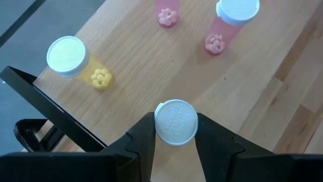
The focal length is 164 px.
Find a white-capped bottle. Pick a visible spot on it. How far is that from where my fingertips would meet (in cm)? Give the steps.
Where the fingertips would meet: at (177, 121), depth ≈ 11.0 cm
White-capped bottle: at (175, 123), depth ≈ 9.1 cm
Forward = object depth − fingertip depth = 9.1 − 11.0 = -1.9 cm
Right of the fingertips ≈ -0.3 cm
Down from the fingertips ≈ -0.2 cm
Distance = √(forward² + right² + down²) = √((-1.9)² + (-0.3)² + (-0.2)²) = 1.9 cm
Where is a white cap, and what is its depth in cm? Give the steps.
Location: (157, 127)
Opposite edges: (175, 99), (175, 145)
Span in pixels = 145 − 99 = 46 px
Physical span ≈ 2.5 cm
Distance from the camera = focal length × physical span / span in pixels = 164 × 2.5 / 46 = 8.9 cm
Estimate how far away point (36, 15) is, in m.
1.308
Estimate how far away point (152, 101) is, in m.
0.159
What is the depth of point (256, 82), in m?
0.157
